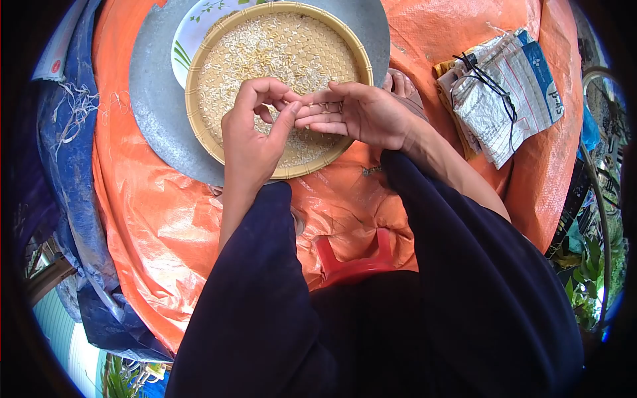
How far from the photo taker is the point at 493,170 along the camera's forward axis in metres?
0.435

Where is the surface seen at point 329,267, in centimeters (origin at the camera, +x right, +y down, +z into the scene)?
(0.8, 18.0, 47.0)

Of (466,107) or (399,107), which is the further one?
(466,107)

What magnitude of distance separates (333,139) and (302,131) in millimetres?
53

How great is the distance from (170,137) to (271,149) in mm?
279

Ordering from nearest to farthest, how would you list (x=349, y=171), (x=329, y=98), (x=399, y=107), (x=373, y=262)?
(x=399, y=107) → (x=329, y=98) → (x=349, y=171) → (x=373, y=262)

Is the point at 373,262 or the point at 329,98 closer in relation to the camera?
the point at 329,98

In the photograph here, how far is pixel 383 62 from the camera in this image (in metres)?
0.272

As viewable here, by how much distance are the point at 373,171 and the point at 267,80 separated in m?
0.324

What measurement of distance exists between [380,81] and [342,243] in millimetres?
406

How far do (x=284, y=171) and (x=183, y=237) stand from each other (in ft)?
1.230

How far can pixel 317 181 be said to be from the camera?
1.398ft

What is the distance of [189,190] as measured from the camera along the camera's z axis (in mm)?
384

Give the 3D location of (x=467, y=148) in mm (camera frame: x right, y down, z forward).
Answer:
(362, -111, 421)

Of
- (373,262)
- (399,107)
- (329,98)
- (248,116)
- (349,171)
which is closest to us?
(248,116)

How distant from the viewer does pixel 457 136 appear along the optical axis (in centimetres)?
41.5

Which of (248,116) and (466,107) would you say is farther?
(466,107)

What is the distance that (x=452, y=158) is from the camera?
22.8 centimetres

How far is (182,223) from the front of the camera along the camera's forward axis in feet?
1.351

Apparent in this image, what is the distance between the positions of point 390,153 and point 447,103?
0.239m

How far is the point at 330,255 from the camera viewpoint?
0.478 m

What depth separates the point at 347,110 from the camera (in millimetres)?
267

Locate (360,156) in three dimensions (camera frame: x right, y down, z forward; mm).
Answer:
(70, -72, 399)
